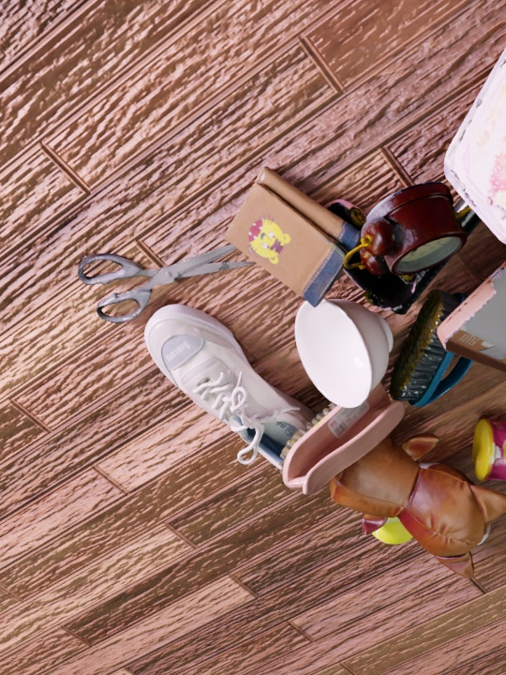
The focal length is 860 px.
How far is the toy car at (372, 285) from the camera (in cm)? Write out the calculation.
Opposite edges: (326, 206), (408, 307)
True size across the view ≈ 12.8 cm
Size in pixels = √((408 − 326)² + (307 − 206)²) = 130 px
Distance = focal length × true size ÷ size in pixels = 860 × 12.8 ÷ 130 = 84.7 cm
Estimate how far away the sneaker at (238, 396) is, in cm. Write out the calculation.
Opposite edges: (151, 316), (284, 447)
True size across the view ≈ 19.7 cm
Size in pixels = √((284 − 151)² + (447 − 316)²) = 187 px
Distance = focal length × true size ÷ size in pixels = 860 × 19.7 ÷ 187 = 90.6 cm
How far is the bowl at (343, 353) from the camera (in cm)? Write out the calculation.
Opposite edges: (343, 300), (343, 407)
True size across the view ≈ 11.0 cm
Size in pixels = 407 − 300 = 107 px
Distance = focal length × true size ÷ size in pixels = 860 × 11.0 ÷ 107 = 88.4 cm
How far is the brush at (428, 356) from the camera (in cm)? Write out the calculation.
Opposite edges: (462, 293), (415, 407)
True size across the view ≈ 13.0 cm
Size in pixels = √((462 − 415)² + (407 − 293)²) = 123 px
Distance = focal length × true size ÷ size in pixels = 860 × 13.0 ÷ 123 = 90.9 cm
